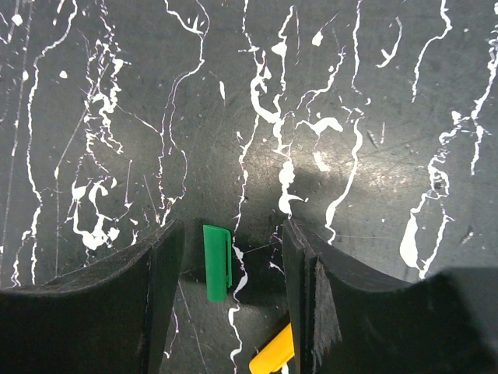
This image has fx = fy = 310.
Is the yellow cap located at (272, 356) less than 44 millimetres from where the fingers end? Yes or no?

no

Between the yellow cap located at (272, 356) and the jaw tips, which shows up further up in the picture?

In the picture, the jaw tips appear further up.

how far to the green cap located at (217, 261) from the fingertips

The green cap located at (217, 261) lies roughly 2.9 centimetres from the fingertips.

